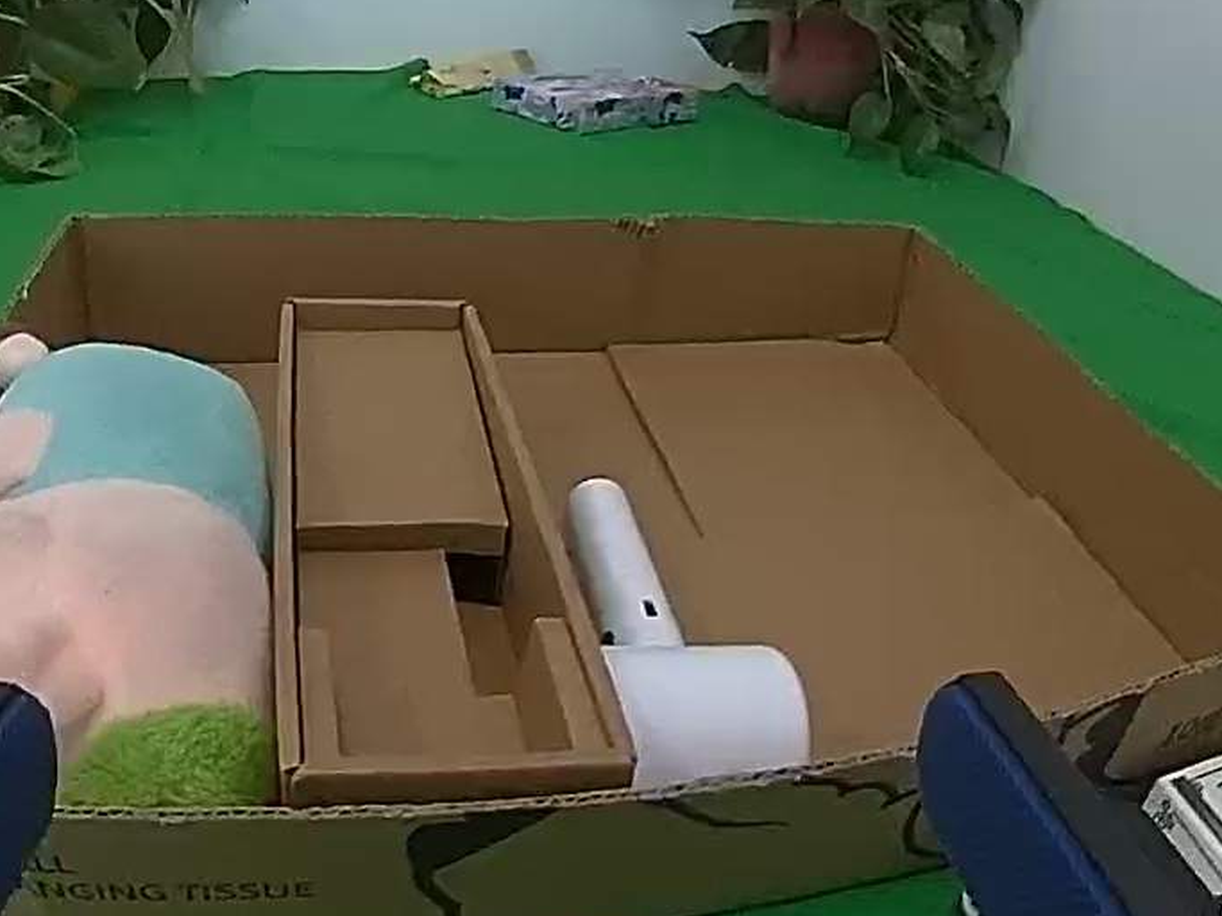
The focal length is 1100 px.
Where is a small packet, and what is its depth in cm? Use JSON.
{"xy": [598, 99], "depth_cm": 102.1}
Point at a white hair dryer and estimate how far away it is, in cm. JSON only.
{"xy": [687, 653], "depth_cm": 28.2}
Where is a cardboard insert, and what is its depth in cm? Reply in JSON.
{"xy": [410, 546], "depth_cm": 34.3}
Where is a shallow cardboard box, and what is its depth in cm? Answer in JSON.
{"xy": [410, 877], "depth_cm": 22.3}
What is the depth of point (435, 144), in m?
0.947
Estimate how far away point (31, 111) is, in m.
0.899
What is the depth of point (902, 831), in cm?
25.3
